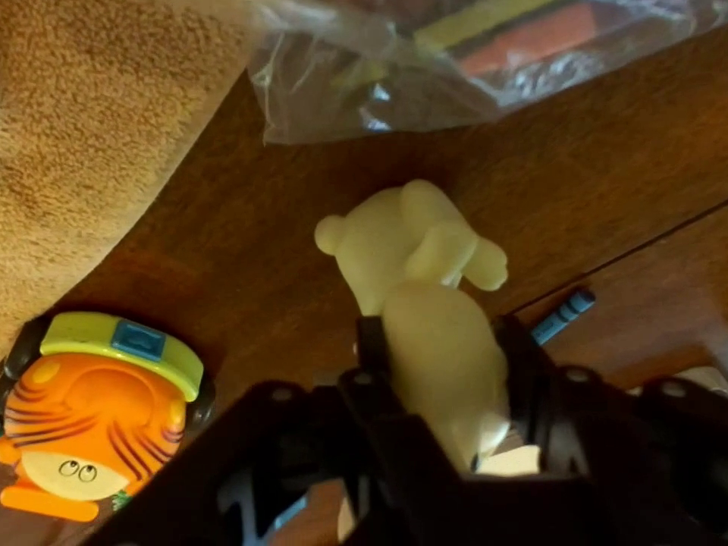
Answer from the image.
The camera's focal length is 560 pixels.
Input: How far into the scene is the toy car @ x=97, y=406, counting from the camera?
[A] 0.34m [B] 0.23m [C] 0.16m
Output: B
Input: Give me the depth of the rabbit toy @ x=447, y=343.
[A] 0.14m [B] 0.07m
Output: A
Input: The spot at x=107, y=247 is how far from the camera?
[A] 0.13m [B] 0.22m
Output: B
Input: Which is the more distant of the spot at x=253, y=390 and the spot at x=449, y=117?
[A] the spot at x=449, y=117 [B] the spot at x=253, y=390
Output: A
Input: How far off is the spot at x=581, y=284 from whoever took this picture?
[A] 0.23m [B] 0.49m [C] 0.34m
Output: A
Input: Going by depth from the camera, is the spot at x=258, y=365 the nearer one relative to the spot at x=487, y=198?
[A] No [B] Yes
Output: A
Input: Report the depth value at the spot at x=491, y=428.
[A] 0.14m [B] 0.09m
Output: A
